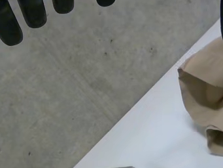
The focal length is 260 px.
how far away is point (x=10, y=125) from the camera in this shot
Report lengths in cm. About 58.8 cm from the camera.
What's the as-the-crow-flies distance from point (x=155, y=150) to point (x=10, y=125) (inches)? About 14.2 in.
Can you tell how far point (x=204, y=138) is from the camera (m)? It's roughly 0.325 m from the lens.
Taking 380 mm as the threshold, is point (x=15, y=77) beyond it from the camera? yes
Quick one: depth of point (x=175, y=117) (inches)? About 17.0 in.
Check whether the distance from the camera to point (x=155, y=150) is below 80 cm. yes
